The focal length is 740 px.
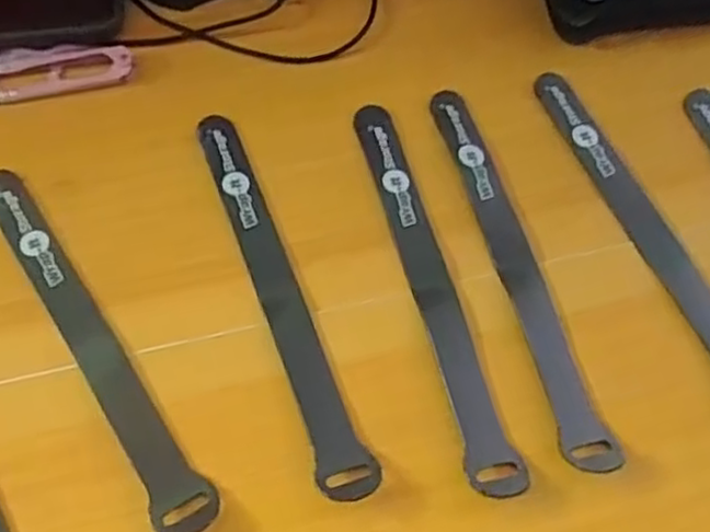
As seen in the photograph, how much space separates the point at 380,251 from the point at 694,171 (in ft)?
0.535

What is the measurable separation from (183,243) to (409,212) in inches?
4.24

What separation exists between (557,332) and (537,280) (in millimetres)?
26

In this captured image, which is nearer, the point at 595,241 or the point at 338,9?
the point at 595,241

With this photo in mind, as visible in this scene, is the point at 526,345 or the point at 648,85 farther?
the point at 648,85

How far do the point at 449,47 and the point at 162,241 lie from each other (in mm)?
180

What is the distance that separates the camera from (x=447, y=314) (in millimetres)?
334

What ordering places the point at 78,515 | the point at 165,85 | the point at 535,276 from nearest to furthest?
the point at 78,515
the point at 535,276
the point at 165,85

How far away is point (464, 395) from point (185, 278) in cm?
13.7

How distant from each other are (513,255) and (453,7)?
0.490 feet

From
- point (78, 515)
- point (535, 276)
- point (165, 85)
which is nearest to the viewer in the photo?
point (78, 515)

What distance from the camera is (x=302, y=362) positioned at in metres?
0.325

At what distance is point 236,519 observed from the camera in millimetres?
303

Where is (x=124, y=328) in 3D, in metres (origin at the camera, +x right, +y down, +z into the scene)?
(-0.103, 0.028, 0.333)

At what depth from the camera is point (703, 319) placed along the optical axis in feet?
1.103

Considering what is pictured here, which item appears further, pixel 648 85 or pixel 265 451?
pixel 648 85

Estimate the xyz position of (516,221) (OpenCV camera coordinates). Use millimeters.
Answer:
(77, -21, 352)

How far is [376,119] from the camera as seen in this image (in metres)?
0.373

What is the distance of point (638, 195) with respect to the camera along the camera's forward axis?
14.06 inches

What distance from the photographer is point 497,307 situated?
335 mm

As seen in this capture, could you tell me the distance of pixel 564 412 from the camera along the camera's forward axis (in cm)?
31.9

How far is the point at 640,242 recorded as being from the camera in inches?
13.83

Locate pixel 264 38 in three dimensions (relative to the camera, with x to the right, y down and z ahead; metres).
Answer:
(-0.048, -0.120, 0.392)
